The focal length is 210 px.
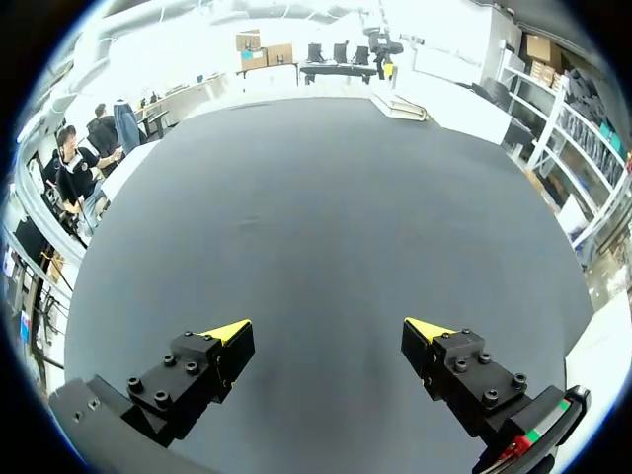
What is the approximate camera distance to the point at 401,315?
20.8 cm

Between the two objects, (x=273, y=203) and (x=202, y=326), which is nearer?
(x=202, y=326)

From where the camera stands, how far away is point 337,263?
0.244 m

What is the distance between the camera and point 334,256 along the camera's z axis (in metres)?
0.248

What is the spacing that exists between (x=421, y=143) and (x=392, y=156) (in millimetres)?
132

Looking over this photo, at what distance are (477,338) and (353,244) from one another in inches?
7.92

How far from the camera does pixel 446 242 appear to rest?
0.266m

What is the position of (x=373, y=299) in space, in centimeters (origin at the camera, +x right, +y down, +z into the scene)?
(5.0, 5.9, 21.8)

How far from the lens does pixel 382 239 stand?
0.265 metres

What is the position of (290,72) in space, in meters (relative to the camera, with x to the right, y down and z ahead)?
(-0.439, -2.040, 1.811)

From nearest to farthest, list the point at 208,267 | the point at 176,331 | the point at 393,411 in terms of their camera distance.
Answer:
the point at 393,411 → the point at 176,331 → the point at 208,267

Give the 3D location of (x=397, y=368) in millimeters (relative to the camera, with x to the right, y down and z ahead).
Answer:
(69, 123, 175)

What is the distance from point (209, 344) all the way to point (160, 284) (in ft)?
0.751

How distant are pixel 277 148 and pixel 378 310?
36.2cm

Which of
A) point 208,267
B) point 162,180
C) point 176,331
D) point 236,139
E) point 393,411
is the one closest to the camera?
point 393,411

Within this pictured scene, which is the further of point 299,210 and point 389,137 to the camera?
point 389,137

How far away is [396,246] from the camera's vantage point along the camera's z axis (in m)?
0.259

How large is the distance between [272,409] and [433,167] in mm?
479

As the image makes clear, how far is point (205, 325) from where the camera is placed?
0.627 feet

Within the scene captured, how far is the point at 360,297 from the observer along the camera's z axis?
219 millimetres

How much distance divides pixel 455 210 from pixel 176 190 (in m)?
0.520

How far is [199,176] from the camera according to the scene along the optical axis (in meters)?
0.345

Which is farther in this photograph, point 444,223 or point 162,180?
point 162,180
